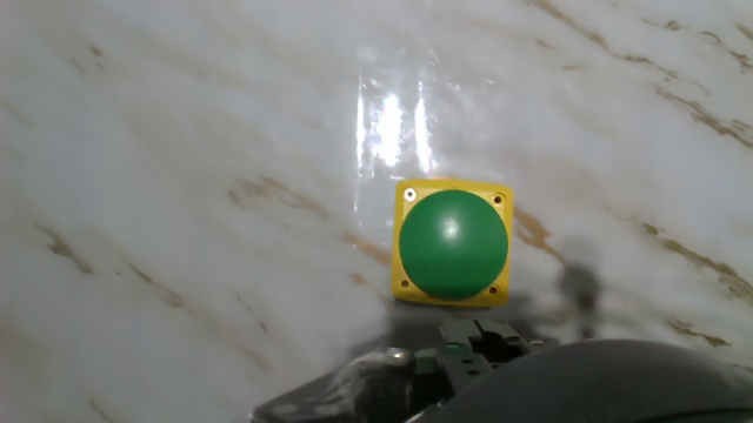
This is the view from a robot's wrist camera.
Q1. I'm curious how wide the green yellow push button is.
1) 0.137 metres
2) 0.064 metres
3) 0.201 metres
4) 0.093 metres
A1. 2

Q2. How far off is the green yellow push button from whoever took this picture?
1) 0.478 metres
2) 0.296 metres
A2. 2

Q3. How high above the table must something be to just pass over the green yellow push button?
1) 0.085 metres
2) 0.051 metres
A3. 1

